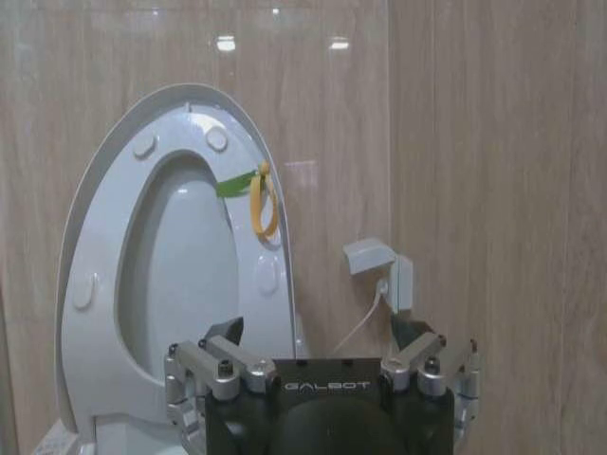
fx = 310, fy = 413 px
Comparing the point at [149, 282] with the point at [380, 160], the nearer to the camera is the point at [149, 282].
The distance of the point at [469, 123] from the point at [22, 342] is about 1090mm.
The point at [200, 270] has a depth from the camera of 568mm.
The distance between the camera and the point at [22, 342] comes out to 774mm.
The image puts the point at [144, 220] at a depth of 551mm.
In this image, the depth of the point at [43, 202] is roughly 778mm.
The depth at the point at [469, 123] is 483mm.
